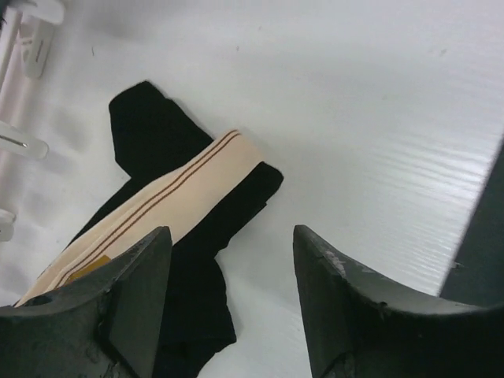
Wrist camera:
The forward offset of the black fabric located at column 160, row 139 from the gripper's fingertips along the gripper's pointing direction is 111 millimetres.
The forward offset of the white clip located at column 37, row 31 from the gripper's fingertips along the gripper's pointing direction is 243 millimetres.
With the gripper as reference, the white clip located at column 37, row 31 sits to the left.
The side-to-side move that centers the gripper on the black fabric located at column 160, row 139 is 54 millimetres left.
